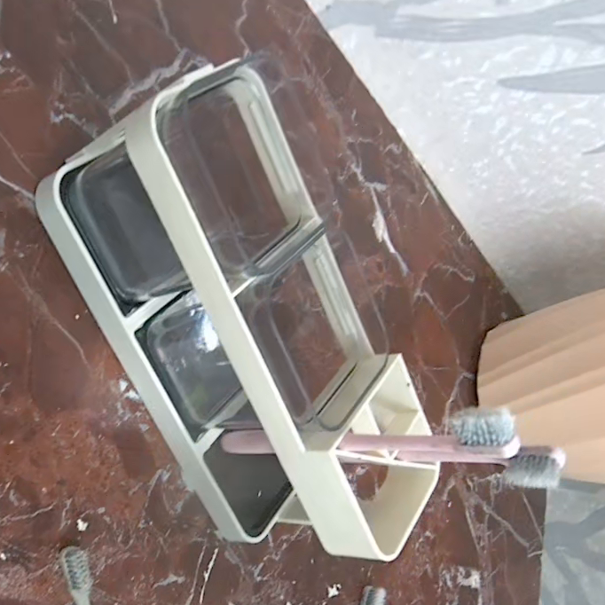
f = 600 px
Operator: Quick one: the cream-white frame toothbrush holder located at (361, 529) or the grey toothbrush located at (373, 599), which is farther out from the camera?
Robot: the grey toothbrush
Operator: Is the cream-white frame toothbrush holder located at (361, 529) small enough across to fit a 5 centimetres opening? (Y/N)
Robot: N
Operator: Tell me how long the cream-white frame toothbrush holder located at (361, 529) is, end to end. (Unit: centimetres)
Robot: approximately 21.9 centimetres
